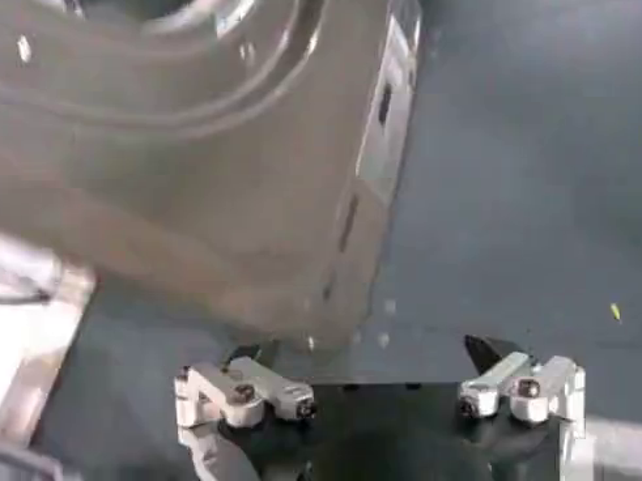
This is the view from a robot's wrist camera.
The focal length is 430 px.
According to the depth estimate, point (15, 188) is 28 cm from the camera.
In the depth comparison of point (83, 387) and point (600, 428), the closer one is point (600, 428).
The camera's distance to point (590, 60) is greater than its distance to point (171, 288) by 16 cm.
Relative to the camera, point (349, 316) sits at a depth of 61 cm.
